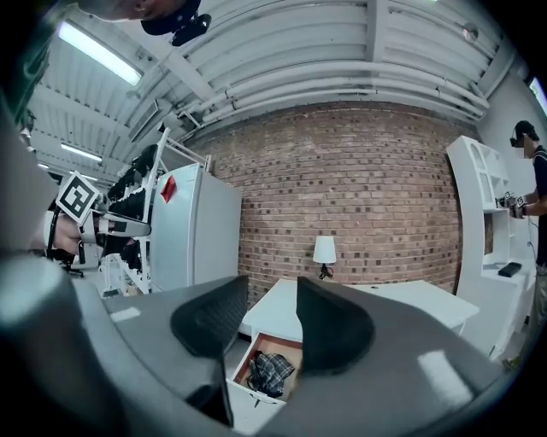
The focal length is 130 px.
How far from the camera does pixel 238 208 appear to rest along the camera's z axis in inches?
44.04

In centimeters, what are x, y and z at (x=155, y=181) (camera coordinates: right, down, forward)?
(-99.9, -27.9, 88.3)

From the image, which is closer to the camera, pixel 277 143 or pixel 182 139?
pixel 277 143

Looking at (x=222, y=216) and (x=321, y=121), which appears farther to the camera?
(x=321, y=121)

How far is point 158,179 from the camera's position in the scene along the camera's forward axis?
80.8cm

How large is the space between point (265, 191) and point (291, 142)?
532 mm

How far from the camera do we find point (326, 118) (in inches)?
41.24

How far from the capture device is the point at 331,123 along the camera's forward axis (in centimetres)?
102.8

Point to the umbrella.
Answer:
(270, 372)

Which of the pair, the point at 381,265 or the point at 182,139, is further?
the point at 182,139

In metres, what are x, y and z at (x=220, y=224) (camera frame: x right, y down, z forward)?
(-0.364, 0.073, 0.875)

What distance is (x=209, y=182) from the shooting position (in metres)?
0.77

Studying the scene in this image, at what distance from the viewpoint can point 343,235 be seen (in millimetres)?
897

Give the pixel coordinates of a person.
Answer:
(535,197)

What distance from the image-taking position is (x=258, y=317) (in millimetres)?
490

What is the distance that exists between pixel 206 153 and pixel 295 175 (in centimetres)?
125.9

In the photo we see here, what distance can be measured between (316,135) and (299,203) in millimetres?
674

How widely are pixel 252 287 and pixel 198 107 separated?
2.02 m

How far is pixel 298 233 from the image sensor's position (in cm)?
101.3
